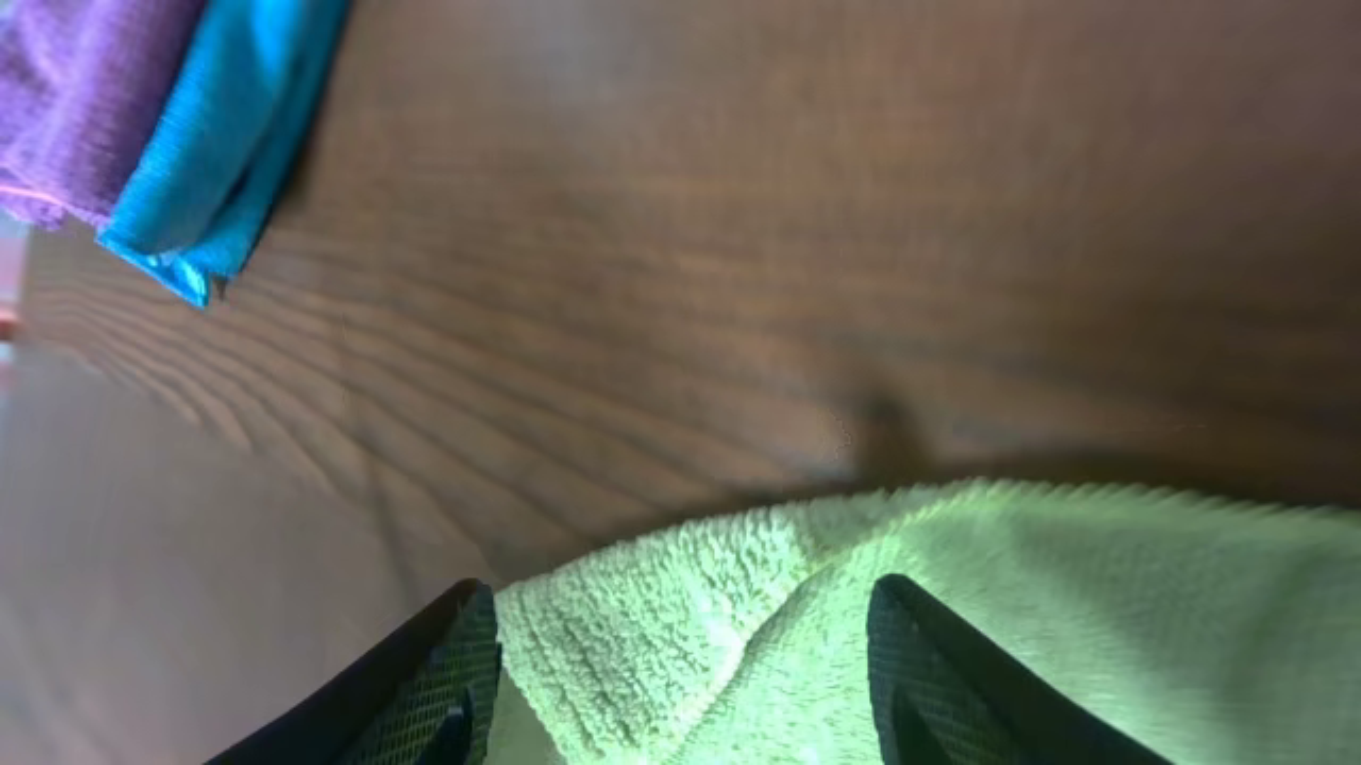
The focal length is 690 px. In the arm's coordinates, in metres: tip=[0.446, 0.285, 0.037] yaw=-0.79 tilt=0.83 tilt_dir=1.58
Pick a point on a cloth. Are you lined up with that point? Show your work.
Cloth: pixel (1164, 598)
Where the gripper would land if lowered vertically: (818, 586)
Gap right in the picture ~ 0.054 m
Gap up in the picture ~ 0.004 m
Picture right, in the arm's axes = (cos(yaw), sin(yaw)) = (cos(-0.79), sin(-0.79)) = (0.704, -0.710)
Picture up, in the arm's axes = (-sin(yaw), cos(yaw)) = (0.710, 0.704)
Move = gap right * picture right + gap up * picture up = 0.054 * (0.704, -0.710) + 0.004 * (0.710, 0.704) = (0.041, -0.036) m
Target = tip + move = (0.446, 0.285) + (0.041, -0.036) = (0.487, 0.249) m
Distance to move = sqrt(0.041**2 + (-0.036)**2) = 0.055 m
Lined up (within 0.02 m)? 0.055 >= 0.02, so no
